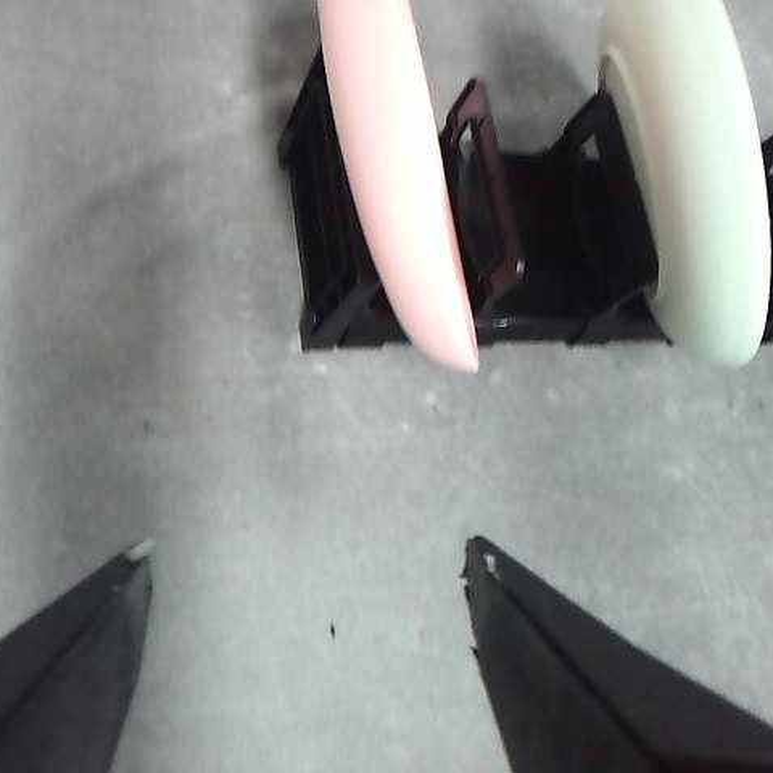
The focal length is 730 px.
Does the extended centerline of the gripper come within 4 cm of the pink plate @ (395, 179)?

nope

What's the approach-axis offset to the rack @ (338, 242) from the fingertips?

21.6 cm

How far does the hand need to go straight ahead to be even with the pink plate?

13.8 cm

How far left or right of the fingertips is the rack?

1.1 cm right

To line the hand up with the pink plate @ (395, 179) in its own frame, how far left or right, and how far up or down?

2.6 cm right / 5.1 cm up

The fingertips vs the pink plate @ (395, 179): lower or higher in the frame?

lower

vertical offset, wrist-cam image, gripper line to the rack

1.9 cm up

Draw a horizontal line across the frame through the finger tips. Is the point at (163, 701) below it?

yep

